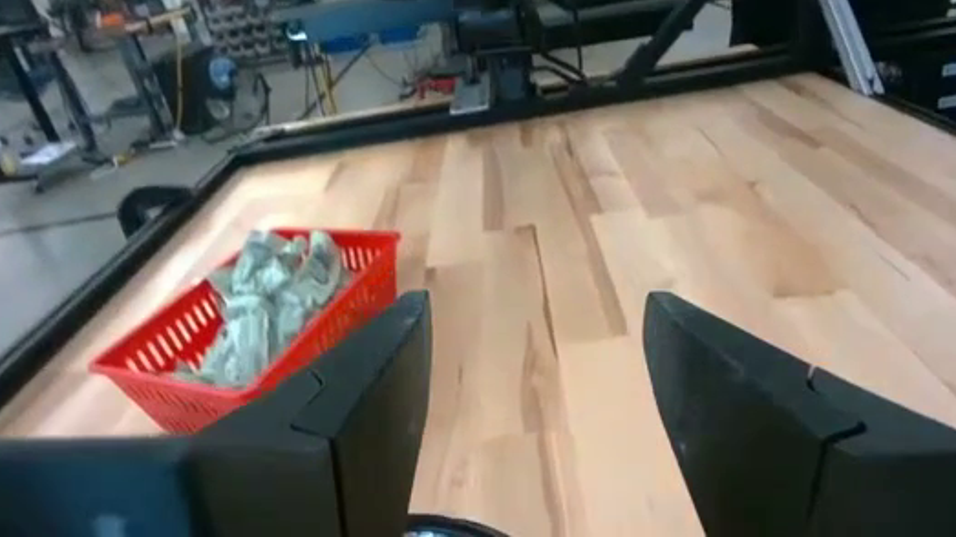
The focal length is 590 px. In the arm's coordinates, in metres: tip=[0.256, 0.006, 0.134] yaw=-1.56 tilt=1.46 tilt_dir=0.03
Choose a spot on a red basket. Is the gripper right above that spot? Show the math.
Red basket: pixel (170, 342)
Spot straight below the gripper: below the image
Error right in the image ≈ -0.205 m
Error up in the image ≈ 0.167 m
Image right, in the arm's axes = (cos(yaw), sin(yaw)) = (cos(-1.56), sin(-1.56)) = (0.011, -1.000)
Image up, in the arm's axes = (-sin(yaw), cos(yaw)) = (1.000, 0.011)
Move = error right * image right + error up * image up = -0.205 * (0.011, -1.000) + 0.167 * (1.000, 0.011) = (0.165, 0.207) m
New position = tip + move = (0.256, 0.006) + (0.165, 0.207) = (0.421, 0.213) m
Distance to move = sqrt(0.165^2 + 0.207^2) = 0.265 m
Lined up (within 0.02 m)? 0.265 >= 0.02, so no
